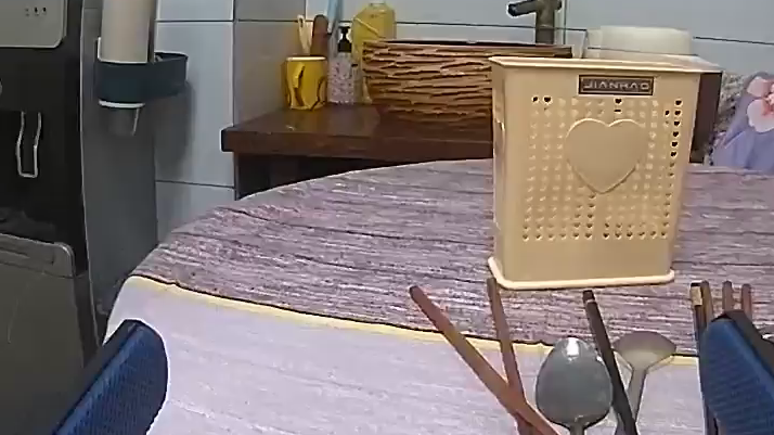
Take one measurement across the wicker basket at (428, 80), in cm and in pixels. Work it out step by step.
Physical size ≈ 13.0 cm
Edge pixels: (466, 121), (468, 42)
Apparent size = √((468 - 466)² + (121 - 42)²) = 79 px
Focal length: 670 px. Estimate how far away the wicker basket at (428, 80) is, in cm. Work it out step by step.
Depth = focal length · physical size / apparent size = 670 · 13.0 / 79 = 110.3 cm
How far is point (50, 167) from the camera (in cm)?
91.6
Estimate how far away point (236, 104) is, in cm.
115.9
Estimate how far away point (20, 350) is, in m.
0.949
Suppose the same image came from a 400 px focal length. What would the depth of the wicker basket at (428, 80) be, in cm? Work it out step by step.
Depth = focal length · physical size / apparent size = 400 · 13.0 / 79 = 65.8 cm
